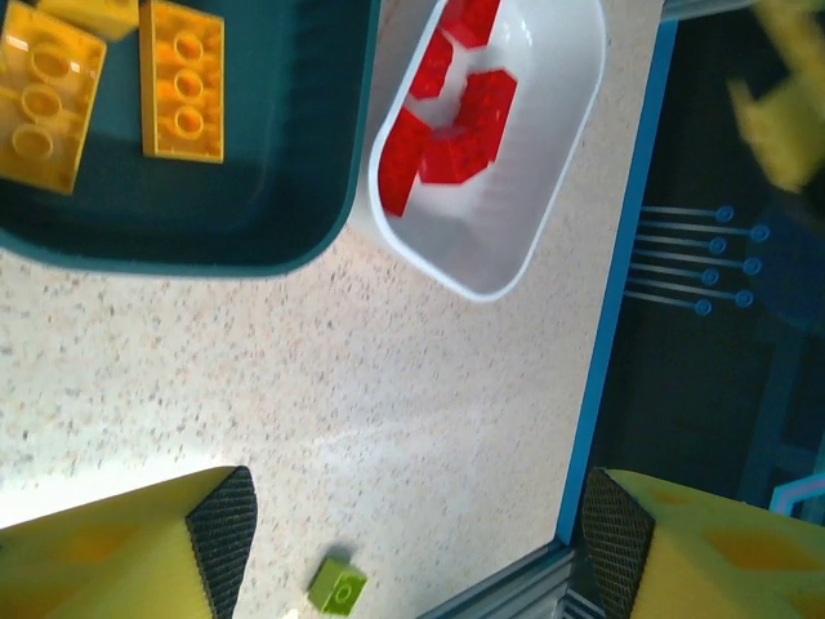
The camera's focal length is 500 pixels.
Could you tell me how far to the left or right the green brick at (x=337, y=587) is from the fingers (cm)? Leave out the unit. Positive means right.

-6.0

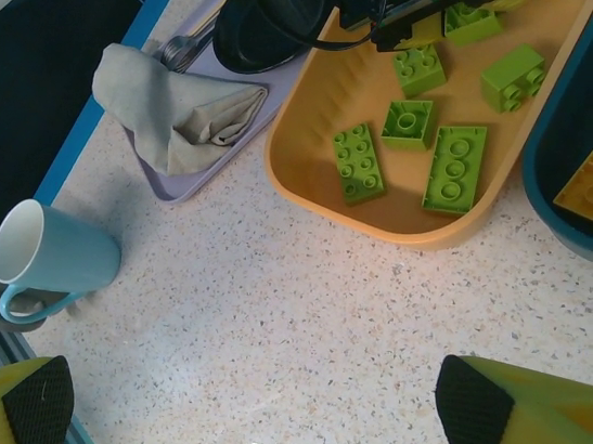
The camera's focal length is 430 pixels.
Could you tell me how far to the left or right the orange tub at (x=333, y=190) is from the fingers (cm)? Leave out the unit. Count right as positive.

+6.7

